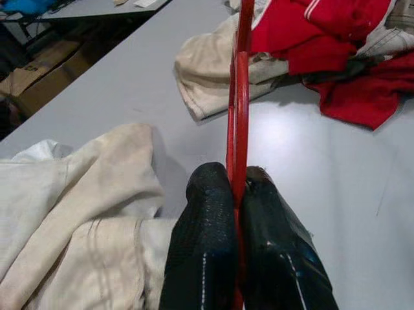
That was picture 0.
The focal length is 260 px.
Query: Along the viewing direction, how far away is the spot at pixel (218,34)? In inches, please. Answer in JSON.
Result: {"answer_in": 18.6}
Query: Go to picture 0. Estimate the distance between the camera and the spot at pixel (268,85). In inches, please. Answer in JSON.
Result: {"answer_in": 15.3}
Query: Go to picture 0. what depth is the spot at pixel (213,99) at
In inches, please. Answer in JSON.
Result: {"answer_in": 16.2}
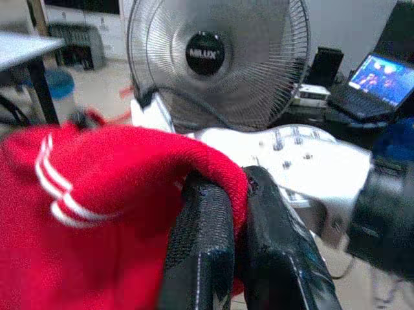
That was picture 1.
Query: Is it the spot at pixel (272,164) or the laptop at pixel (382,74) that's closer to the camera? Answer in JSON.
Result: {"answer": "spot at pixel (272,164)"}
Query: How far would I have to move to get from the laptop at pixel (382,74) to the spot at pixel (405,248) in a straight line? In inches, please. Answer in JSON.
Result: {"answer_in": 42.1}
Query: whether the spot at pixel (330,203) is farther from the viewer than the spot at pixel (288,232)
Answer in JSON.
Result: {"answer": true}
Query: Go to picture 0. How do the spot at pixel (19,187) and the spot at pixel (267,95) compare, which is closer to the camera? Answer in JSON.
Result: {"answer": "spot at pixel (19,187)"}
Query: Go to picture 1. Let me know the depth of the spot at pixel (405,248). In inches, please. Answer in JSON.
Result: {"answer_in": 4.8}
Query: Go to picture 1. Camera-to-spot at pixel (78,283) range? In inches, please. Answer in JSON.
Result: {"answer_in": 5.0}
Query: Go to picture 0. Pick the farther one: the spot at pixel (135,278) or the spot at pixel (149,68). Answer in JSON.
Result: {"answer": "spot at pixel (149,68)"}
